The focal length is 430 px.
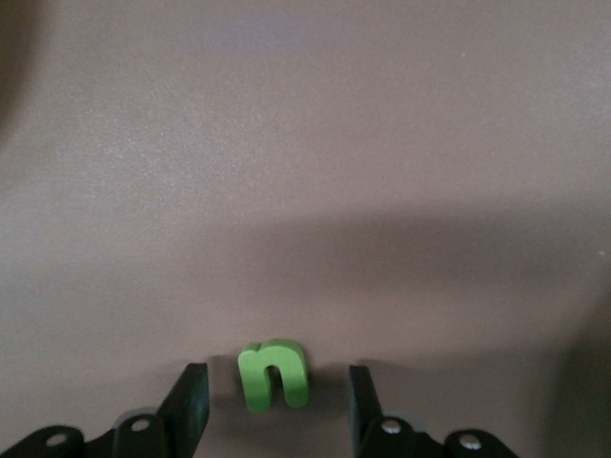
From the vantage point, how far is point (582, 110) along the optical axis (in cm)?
14.9

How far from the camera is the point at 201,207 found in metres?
0.160

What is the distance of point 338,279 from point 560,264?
0.080m

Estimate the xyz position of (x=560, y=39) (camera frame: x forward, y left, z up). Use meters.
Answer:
(0.148, -0.089, 0.066)

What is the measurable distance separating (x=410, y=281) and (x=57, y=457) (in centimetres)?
11.7

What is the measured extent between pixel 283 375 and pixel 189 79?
0.368 ft

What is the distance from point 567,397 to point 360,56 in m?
0.145

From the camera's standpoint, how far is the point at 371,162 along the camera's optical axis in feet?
0.507

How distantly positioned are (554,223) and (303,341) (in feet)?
0.329

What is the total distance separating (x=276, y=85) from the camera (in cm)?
15.5

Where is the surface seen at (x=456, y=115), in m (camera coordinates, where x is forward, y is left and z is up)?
(0.152, -0.053, 0.040)

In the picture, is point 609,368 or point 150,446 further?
point 609,368

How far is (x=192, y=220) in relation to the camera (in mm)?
160

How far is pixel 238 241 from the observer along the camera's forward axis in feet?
0.524

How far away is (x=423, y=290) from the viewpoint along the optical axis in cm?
15.7

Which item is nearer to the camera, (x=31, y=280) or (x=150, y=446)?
(x=150, y=446)

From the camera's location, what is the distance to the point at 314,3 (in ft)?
0.499

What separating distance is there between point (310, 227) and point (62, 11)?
0.397 ft

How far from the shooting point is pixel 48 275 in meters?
0.165

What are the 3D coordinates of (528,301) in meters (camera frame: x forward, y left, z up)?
(0.154, -0.081, -0.026)
